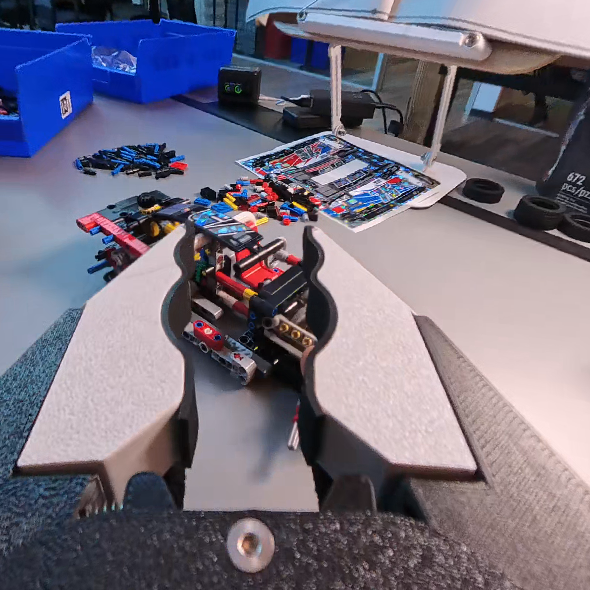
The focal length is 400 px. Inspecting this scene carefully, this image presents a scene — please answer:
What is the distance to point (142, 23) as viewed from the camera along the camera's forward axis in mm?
798

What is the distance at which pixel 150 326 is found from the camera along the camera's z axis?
86 millimetres

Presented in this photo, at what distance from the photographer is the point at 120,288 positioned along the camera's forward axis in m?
0.097

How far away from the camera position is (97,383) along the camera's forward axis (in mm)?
73

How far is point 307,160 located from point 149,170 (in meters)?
0.204

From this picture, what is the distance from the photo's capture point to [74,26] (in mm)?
676

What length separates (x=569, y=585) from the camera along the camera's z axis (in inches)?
2.22

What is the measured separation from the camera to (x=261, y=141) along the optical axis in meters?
0.578

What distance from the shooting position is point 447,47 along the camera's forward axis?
0.378m

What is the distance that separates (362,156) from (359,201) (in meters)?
0.112

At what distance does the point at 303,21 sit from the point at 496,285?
0.353 meters

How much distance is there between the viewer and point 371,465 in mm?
69

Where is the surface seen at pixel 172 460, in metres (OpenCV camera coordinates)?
(-0.023, 0.030, 0.074)

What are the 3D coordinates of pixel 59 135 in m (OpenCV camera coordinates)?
(-0.328, -0.222, 0.508)

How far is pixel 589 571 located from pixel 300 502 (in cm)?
15.6

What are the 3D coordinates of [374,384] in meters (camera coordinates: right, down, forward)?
(0.015, 0.017, 0.079)
